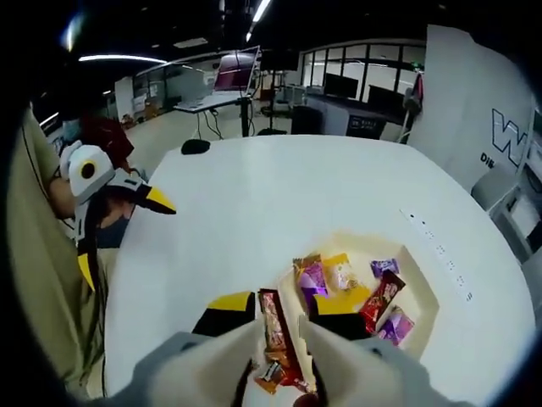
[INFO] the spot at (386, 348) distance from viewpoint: 4.5 centimetres.
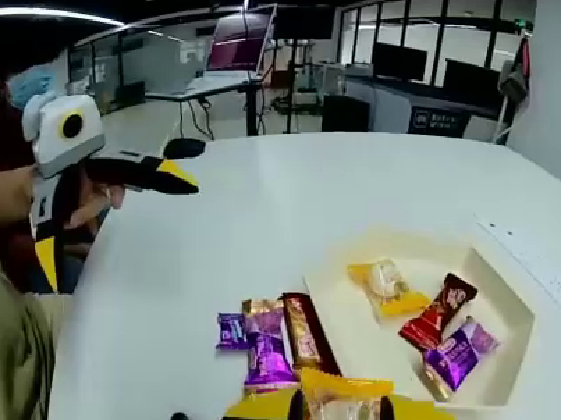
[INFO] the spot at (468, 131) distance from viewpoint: 200.1 centimetres.
